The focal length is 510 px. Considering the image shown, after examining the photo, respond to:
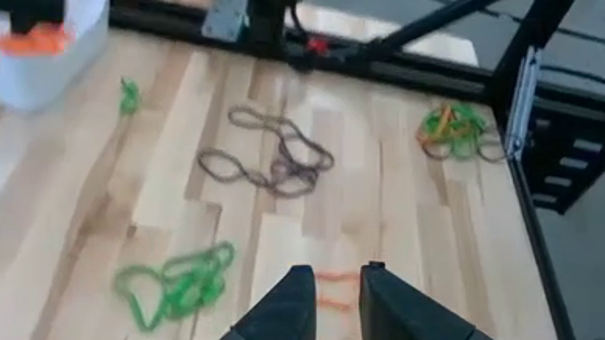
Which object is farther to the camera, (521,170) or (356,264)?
(521,170)

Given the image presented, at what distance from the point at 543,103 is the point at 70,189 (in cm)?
67.4

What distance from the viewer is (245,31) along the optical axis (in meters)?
0.74

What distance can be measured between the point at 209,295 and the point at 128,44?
40.5cm

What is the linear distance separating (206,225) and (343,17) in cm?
47.9

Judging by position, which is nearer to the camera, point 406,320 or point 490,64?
point 406,320

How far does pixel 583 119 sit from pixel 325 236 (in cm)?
49.4

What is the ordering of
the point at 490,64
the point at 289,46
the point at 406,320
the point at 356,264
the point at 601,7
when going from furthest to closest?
the point at 601,7, the point at 490,64, the point at 289,46, the point at 356,264, the point at 406,320

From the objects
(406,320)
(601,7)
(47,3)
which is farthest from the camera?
(601,7)

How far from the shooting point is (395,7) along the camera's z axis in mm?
2845

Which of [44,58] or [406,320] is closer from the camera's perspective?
[406,320]

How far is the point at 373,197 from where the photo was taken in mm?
597

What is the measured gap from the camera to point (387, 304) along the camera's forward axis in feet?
0.27

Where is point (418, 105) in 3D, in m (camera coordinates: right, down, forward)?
(0.168, -0.093, 0.743)

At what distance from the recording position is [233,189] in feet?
1.84

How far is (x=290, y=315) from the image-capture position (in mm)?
79

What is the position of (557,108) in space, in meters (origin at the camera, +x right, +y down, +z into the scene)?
(0.390, -0.093, 0.782)

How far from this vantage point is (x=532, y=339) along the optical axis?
1.663 feet

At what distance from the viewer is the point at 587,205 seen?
6.685 feet

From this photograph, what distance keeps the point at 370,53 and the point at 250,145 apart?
0.25m

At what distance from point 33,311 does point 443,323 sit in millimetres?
439

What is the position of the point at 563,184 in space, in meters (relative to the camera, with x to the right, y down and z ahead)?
(0.445, 0.026, 0.865)

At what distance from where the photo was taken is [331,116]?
0.69m
